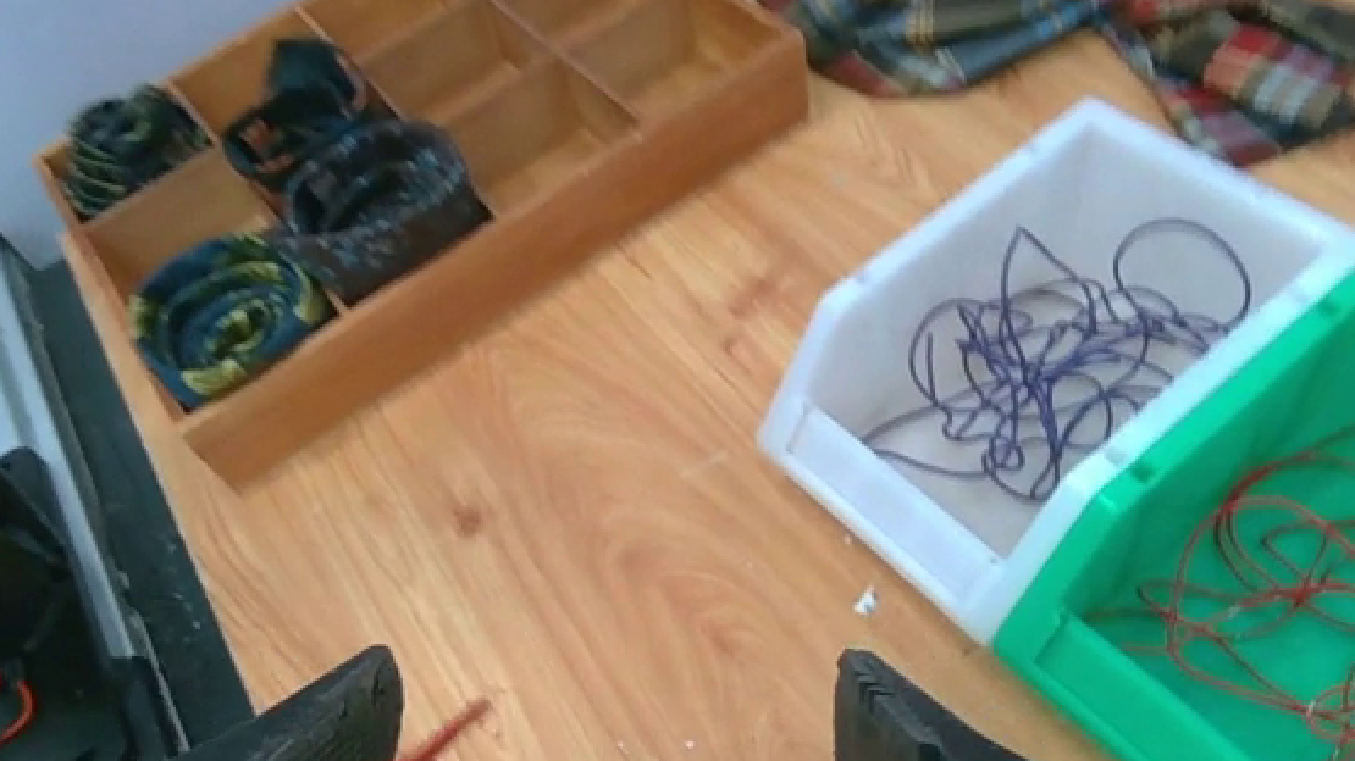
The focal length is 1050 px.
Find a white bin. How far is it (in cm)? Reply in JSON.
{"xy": [1099, 176], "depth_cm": 40.6}
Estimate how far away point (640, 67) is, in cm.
56.7
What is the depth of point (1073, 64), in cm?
52.7
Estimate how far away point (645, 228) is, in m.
0.527
